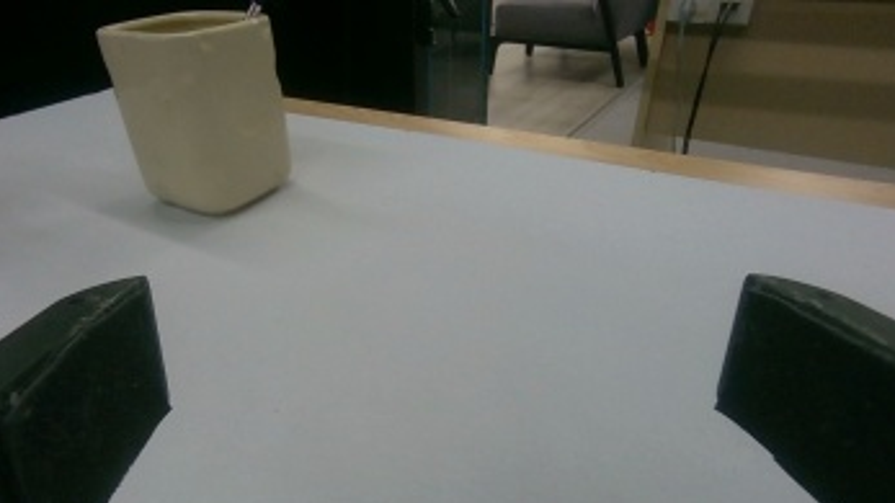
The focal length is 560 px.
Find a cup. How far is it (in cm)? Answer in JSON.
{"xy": [199, 107], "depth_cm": 31.5}
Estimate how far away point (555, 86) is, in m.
3.103
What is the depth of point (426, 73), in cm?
163.4
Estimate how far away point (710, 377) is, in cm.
21.9
